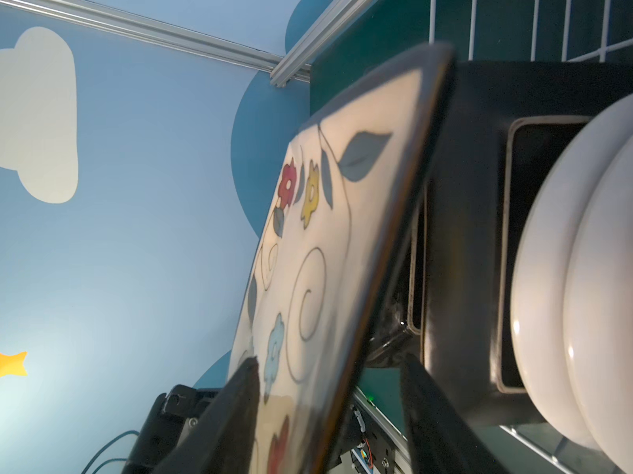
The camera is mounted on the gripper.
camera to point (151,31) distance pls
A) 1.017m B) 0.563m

B

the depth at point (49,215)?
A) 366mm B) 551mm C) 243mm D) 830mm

B

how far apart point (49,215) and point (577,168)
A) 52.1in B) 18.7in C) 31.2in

C

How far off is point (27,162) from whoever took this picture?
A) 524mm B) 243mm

A

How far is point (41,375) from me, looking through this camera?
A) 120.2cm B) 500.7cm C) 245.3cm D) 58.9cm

D

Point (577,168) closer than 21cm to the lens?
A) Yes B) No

A

